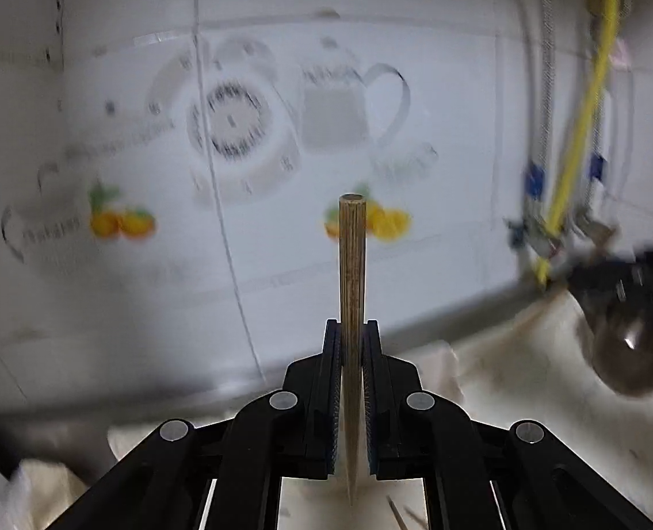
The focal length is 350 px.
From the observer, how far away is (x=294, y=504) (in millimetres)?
341

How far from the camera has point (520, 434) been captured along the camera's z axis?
63 mm

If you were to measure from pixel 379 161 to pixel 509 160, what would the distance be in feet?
0.63

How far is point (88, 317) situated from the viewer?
30.4cm

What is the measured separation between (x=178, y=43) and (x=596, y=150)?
553mm

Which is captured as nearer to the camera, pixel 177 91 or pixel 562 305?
pixel 177 91

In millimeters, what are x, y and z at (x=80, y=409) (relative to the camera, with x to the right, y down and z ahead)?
(-304, 181, 332)

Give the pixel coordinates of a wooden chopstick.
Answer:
(351, 267)

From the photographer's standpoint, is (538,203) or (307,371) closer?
(307,371)

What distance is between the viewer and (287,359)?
0.41 metres

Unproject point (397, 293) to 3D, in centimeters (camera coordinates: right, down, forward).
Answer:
(8.5, 3.5, 42.2)

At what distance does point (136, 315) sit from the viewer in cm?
32.3

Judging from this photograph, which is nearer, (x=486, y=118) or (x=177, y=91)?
(x=177, y=91)

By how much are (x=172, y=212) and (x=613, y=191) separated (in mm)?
698

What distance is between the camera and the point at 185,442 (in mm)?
66

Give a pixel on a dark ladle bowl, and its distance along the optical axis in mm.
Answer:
(632, 353), 344 mm

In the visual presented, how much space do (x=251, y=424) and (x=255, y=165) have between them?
26.5 cm

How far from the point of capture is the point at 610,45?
0.26 metres

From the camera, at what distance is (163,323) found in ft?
1.10
